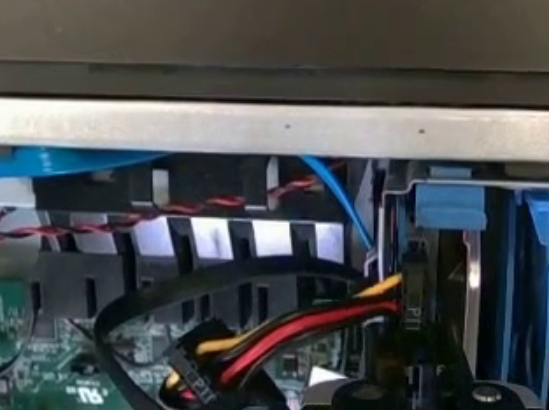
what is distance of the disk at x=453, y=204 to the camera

The disk at x=453, y=204 lies at roughly 15.6 cm from the camera.

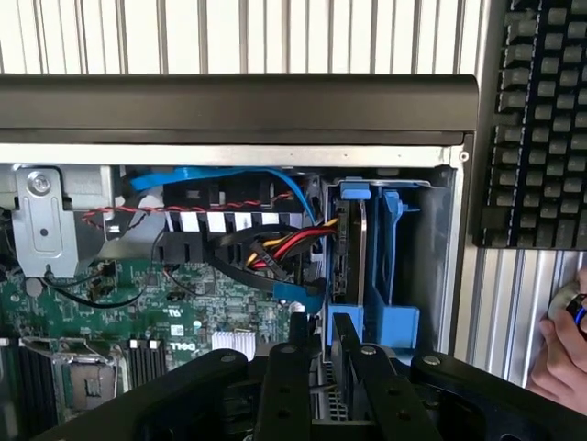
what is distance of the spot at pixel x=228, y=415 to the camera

The spot at pixel x=228, y=415 lies at roughly 9.8 cm from the camera.

